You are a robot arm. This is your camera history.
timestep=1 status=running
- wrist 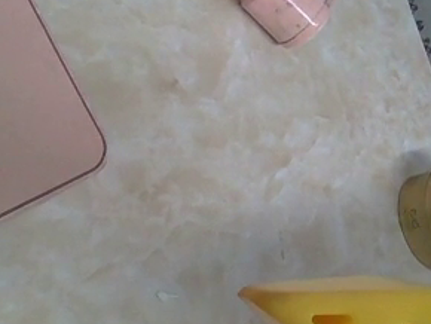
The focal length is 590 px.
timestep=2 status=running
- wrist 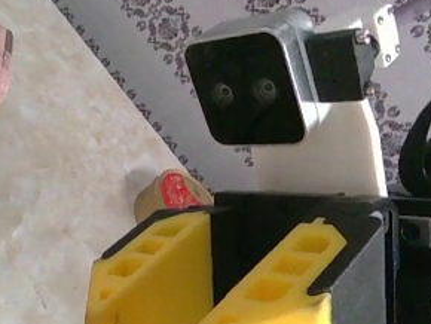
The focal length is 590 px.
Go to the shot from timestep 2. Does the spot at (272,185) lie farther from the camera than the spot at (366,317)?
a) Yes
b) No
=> a)
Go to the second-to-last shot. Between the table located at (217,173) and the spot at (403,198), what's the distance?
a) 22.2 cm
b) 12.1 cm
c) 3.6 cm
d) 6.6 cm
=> a)
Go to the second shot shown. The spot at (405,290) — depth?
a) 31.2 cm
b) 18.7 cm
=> b)
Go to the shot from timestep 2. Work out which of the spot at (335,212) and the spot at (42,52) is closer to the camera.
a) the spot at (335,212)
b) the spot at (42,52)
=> a)
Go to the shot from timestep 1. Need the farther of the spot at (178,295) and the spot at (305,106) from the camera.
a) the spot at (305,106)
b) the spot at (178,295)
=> a)
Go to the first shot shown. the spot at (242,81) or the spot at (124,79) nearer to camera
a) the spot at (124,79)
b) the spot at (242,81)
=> a)
